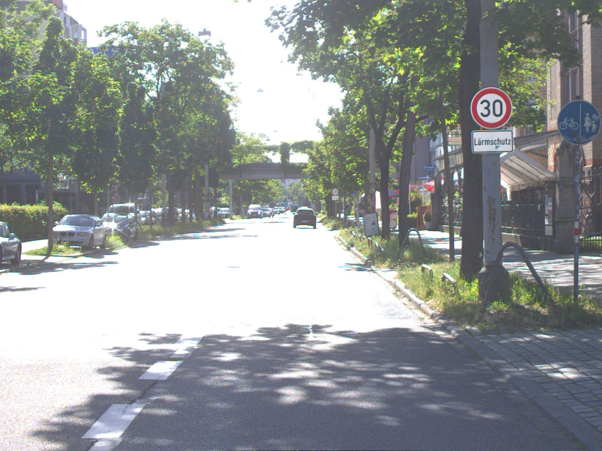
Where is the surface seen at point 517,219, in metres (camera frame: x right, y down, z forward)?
(7.38, -0.19, 43.86)

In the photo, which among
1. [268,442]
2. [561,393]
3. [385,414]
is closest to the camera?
[268,442]

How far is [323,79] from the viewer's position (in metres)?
45.9

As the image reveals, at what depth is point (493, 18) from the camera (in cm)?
2117

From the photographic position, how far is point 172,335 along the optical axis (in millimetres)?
16011

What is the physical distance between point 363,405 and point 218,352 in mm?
4043

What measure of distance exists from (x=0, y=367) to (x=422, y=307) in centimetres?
916

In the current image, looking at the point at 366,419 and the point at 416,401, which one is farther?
the point at 416,401

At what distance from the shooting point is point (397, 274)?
98.0ft

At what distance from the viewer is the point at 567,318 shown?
16.2 metres

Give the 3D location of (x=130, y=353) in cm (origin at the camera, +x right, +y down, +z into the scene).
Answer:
(-186, 138, 1405)

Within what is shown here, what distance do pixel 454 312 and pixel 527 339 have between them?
137 inches

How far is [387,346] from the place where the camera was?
1451 centimetres

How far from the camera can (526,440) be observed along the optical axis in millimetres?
8559

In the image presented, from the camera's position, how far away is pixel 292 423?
9.23 metres

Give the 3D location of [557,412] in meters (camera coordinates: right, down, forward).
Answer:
(1.91, 1.39, 9.60)

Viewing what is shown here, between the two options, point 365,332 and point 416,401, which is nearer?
point 416,401

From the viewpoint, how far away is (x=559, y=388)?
1080 centimetres

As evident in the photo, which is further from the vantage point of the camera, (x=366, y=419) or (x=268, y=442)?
(x=366, y=419)

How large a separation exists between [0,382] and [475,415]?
15.0 ft

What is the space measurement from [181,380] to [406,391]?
214 centimetres

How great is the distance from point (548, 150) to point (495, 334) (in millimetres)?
48545

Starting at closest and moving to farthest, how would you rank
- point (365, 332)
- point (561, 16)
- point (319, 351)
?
point (319, 351)
point (365, 332)
point (561, 16)
